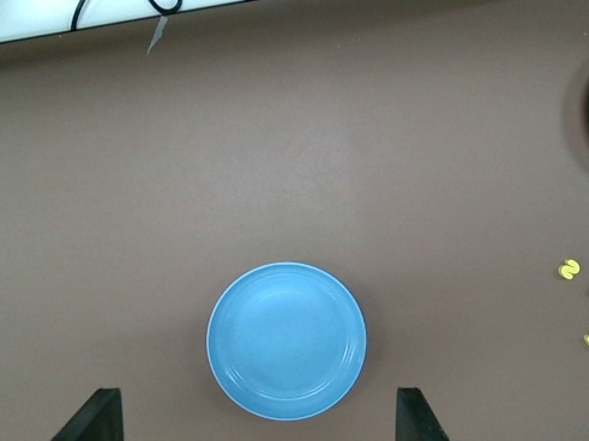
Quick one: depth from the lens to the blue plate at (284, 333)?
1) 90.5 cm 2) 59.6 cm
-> 2)
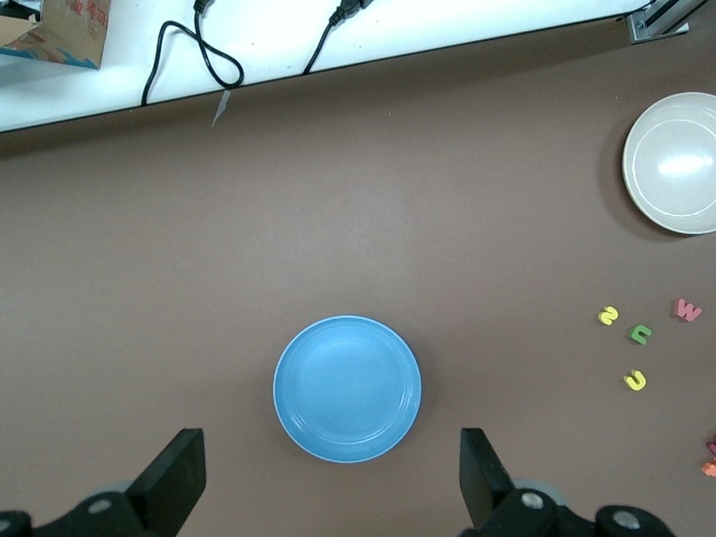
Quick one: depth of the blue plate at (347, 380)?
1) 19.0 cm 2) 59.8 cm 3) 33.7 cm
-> 2)
